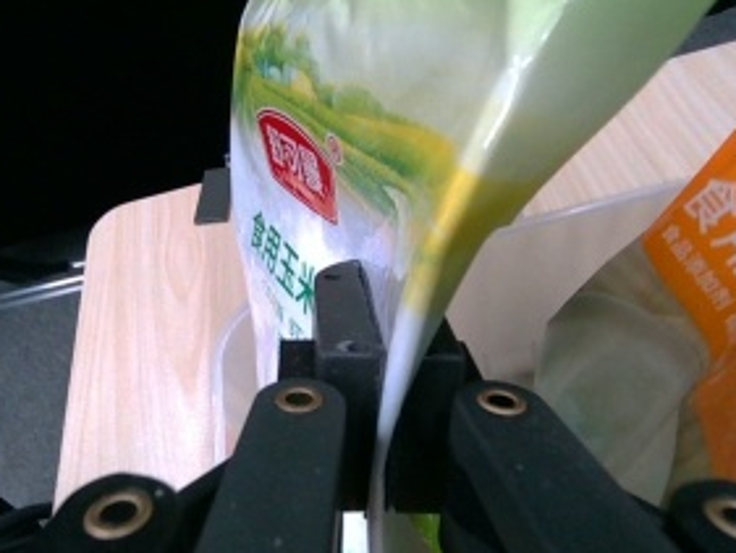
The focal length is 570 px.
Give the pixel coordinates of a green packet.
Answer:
(370, 119)

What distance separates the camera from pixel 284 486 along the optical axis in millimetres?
56

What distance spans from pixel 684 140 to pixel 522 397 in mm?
302

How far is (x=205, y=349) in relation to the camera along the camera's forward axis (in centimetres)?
29.0

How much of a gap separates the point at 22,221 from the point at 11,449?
1.327 feet

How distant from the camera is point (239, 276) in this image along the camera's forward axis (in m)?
0.31

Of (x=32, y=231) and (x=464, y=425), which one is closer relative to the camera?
(x=464, y=425)

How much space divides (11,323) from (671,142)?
3.963 ft

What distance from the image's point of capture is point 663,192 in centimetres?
19.3

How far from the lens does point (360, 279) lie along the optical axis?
10.2cm

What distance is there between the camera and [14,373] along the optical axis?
1.04 metres

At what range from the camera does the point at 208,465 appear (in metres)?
0.26

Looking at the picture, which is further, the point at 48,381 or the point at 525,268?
the point at 48,381

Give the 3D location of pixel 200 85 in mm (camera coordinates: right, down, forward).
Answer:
(-240, -274, 787)

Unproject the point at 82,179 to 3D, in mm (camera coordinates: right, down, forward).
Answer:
(-471, -160, 891)

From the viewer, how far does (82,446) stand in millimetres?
268

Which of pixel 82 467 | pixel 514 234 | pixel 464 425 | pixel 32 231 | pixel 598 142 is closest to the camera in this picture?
pixel 464 425

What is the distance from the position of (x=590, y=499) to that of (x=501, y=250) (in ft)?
0.47
